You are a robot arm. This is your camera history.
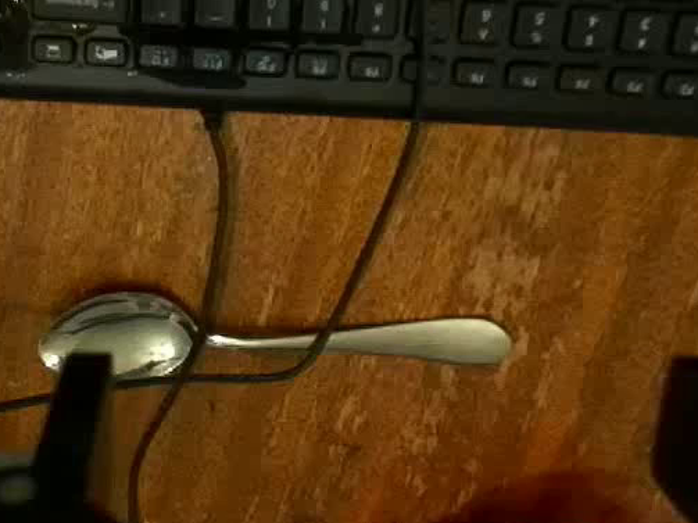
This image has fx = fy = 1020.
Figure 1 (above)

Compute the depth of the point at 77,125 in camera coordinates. about 38.5 cm
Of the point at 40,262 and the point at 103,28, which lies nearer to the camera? the point at 103,28
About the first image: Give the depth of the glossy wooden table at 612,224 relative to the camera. about 43.4 cm
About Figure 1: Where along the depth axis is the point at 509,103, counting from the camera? about 37.9 cm
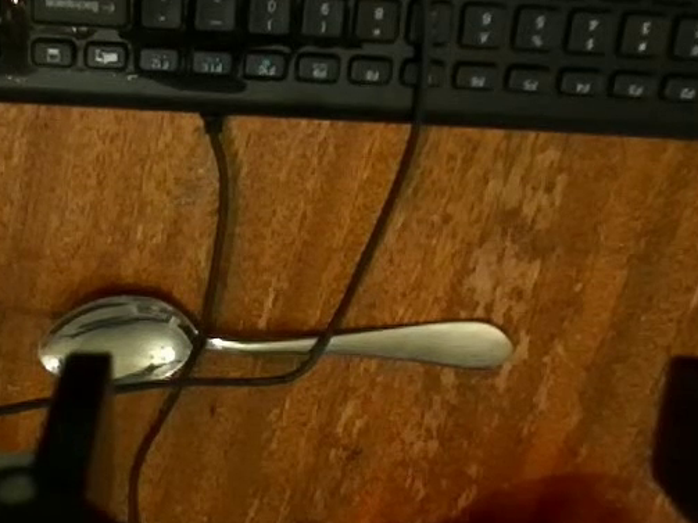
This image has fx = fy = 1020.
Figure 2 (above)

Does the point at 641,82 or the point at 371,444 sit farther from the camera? the point at 371,444
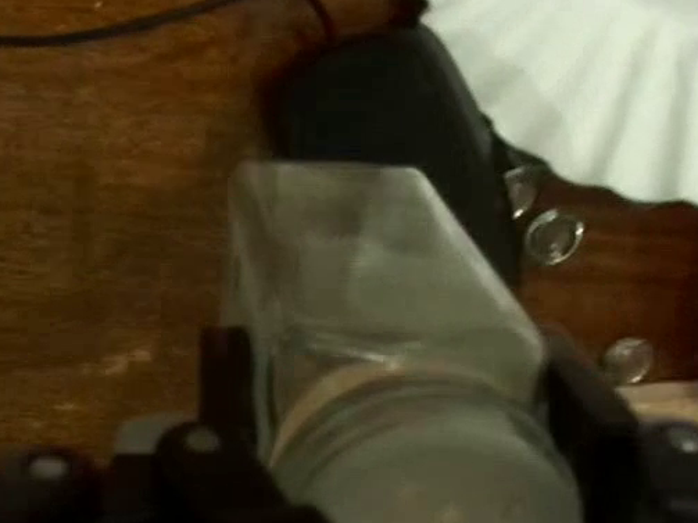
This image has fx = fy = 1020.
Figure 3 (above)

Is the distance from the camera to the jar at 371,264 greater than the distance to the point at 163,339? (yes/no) no
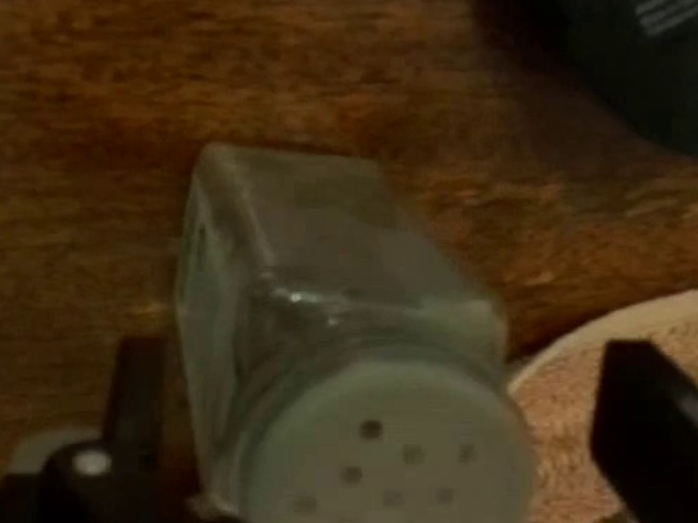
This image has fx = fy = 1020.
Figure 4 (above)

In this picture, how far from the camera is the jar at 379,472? about 14.3 cm
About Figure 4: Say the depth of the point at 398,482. about 14.4 cm
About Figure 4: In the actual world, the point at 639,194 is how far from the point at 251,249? about 11.6 cm
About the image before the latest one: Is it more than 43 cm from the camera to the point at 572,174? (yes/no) no
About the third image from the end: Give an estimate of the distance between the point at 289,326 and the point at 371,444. about 7.2 cm
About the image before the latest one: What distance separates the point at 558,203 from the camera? about 35.9 cm
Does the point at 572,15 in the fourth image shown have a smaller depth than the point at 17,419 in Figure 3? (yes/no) yes
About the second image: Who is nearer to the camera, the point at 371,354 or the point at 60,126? the point at 60,126
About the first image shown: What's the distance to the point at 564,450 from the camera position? about 47.8 cm
